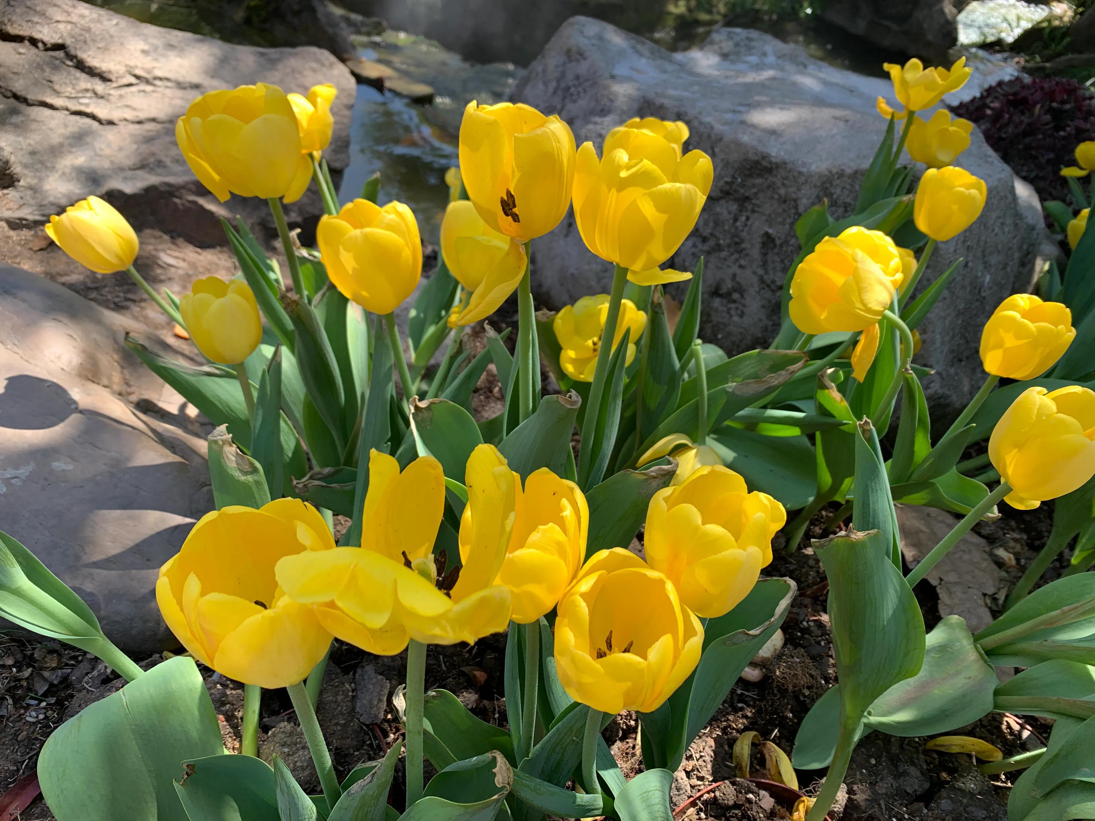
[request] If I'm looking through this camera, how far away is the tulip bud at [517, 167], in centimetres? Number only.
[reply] 47.0
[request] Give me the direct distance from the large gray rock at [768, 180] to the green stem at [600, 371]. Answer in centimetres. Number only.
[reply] 61.0
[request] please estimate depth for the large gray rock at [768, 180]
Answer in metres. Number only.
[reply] 1.115
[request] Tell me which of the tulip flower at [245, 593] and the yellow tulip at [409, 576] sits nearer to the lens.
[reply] yellow tulip
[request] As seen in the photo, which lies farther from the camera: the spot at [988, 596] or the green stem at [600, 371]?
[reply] spot at [988, 596]
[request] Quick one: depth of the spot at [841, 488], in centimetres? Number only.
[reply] 80.1
